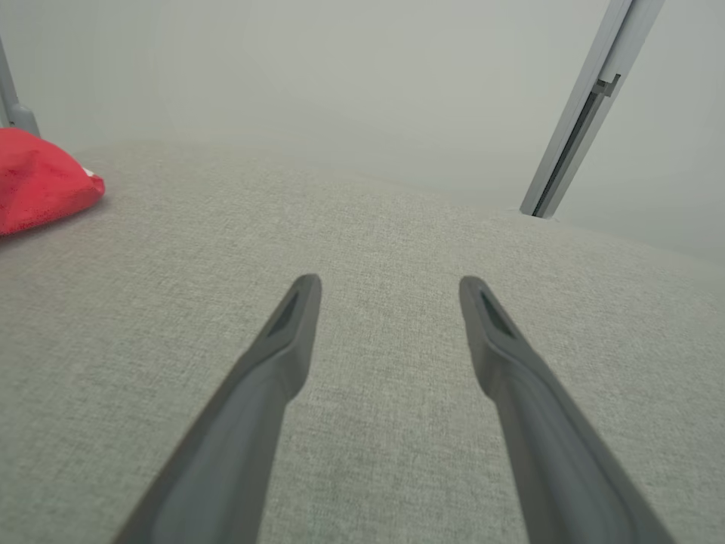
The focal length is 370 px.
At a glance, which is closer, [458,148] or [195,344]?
[195,344]

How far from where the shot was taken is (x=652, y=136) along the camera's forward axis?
0.561 meters

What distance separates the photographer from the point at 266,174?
1.240 ft

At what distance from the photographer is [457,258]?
285mm

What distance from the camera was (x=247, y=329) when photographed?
0.676 feet

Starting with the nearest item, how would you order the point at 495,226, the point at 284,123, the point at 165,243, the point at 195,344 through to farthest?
the point at 195,344, the point at 165,243, the point at 495,226, the point at 284,123

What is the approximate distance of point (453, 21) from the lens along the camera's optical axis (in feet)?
1.709

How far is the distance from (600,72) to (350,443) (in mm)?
656

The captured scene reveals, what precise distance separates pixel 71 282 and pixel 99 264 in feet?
0.062

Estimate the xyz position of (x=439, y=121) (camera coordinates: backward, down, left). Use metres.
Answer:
(-0.610, -0.259, -0.133)

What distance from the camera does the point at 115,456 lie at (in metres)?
0.154

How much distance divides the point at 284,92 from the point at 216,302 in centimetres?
52.1

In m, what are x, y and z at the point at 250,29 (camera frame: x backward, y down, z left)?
(-0.578, -0.379, 0.173)

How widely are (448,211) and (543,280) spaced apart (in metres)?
0.120

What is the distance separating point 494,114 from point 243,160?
41.7 cm

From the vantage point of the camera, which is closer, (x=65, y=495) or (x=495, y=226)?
(x=65, y=495)

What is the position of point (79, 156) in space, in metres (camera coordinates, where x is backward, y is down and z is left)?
(-0.376, -0.112, 0.271)

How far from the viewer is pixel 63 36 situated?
2.088ft

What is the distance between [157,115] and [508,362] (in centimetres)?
79.5

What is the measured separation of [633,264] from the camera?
325 millimetres

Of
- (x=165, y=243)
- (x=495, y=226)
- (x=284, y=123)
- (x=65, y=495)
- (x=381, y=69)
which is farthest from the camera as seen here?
(x=284, y=123)

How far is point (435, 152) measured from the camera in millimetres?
642

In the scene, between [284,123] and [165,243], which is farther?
[284,123]
